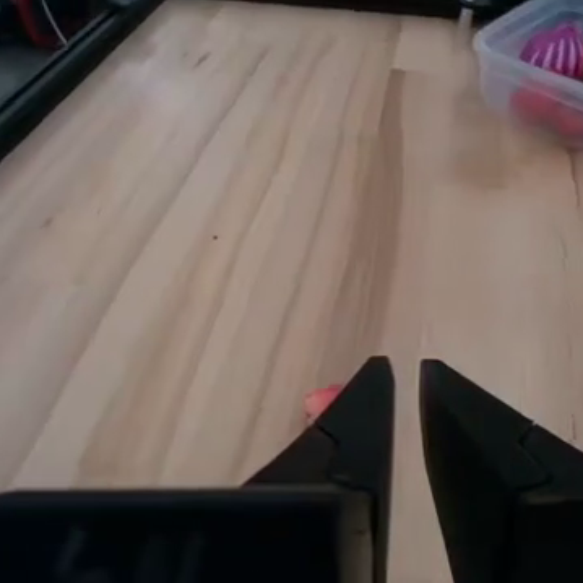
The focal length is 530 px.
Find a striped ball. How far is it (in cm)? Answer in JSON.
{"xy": [554, 49], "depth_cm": 39.8}
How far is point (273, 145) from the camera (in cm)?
37.2
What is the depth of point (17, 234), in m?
0.303
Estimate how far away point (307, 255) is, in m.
0.303
